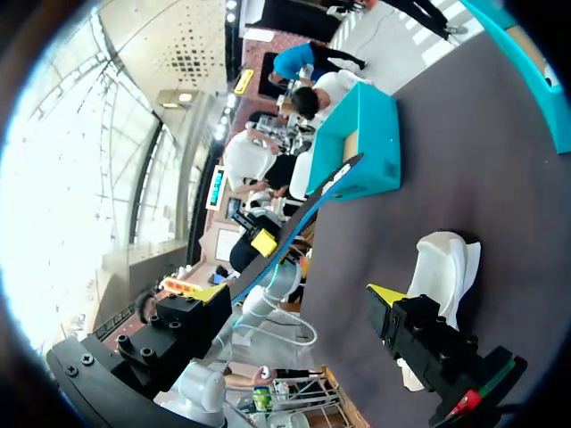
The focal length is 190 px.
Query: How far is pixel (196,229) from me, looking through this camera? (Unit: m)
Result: 6.542 meters
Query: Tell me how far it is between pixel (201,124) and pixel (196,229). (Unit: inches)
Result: 156.2 inches
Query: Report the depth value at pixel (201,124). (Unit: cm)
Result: 542.6 centimeters
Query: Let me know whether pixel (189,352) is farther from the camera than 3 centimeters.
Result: yes
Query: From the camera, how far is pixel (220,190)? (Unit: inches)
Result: 263.5 inches
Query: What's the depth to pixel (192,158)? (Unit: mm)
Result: 5814 millimeters
